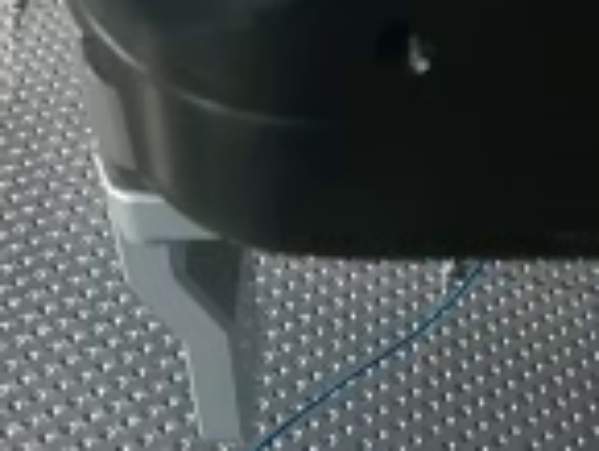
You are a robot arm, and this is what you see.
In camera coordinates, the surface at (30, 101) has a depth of 91 cm.
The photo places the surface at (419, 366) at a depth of 75 cm.
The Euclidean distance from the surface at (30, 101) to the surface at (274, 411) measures 33 cm.
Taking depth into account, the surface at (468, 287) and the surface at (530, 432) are 12 cm apart.
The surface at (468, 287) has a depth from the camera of 81 cm.
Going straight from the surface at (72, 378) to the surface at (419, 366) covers 21 cm.
